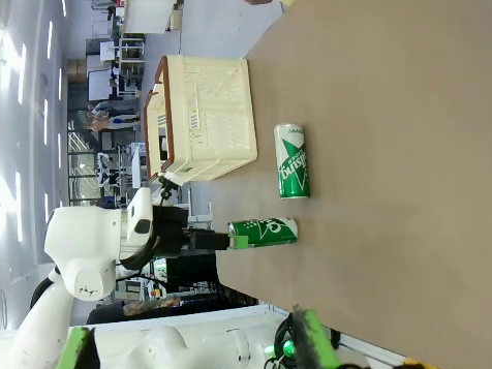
Input: Check whether the width of the can at 288,134 is under 10 cm. (yes/no)
Output: yes
Input: What's the span of the can at 288,134 along its longest direction?
Output: I'd guess 12.7 cm.
Input: Which has more distance from the camera: the can at 288,134 or the basket?
Output: Farther: the basket
Input: How distant is the basket at 196,112 from the can at 288,134?
Output: Roughly 26.8 cm.
